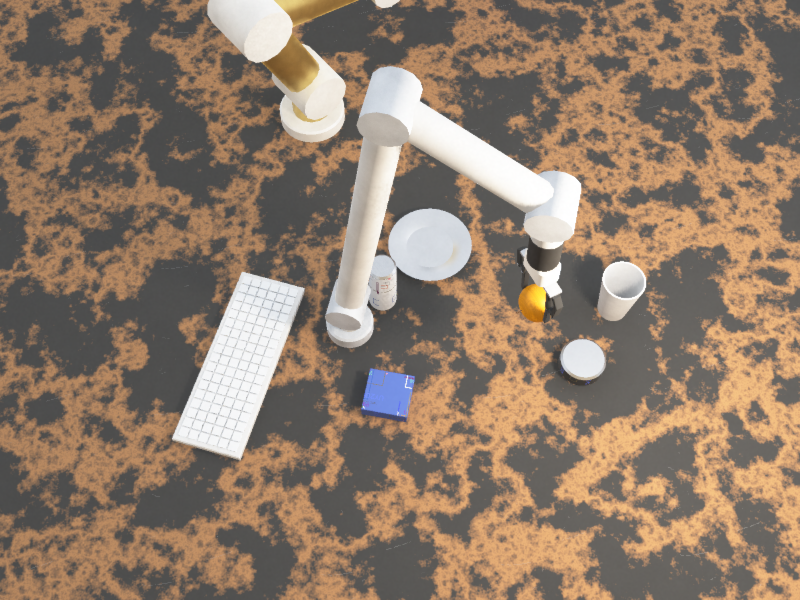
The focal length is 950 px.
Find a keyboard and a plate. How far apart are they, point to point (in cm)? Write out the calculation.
Keyboard: at (239, 366), depth: about 177.2 cm
Plate: at (430, 244), depth: about 190.8 cm
Gap across the image: about 43.0 cm
Depth gap = 190.8 - 177.2 = 13.6 cm
Distance = sqrt(gap across the image^2 + depth gap^2) = sqrt(43.0^2 + 13.6^2) = 45.1 cm
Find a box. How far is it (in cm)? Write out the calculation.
Location: (387, 395)
Opposite edges: (365, 390), (410, 399)
Size in pixels = sqrt((410 - 365)^2 + (399 - 390)^2) = 46 px
True size: about 8.4 cm
Depth = focal length * true size / size in pixels = 950 * 8.4 / 46 = 173.5 cm
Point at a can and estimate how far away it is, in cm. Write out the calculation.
Location: (582, 361)
Opposite edges: (561, 351), (602, 372)
Size in pixels = sqrt((602 - 561)^2 + (372 - 351)^2) = 46 px
True size: about 8.3 cm
Depth = focal length * true size / size in pixels = 950 * 8.3 / 46 = 171.4 cm
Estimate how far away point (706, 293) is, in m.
1.86
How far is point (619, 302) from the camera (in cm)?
174.6
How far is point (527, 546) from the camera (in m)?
1.64
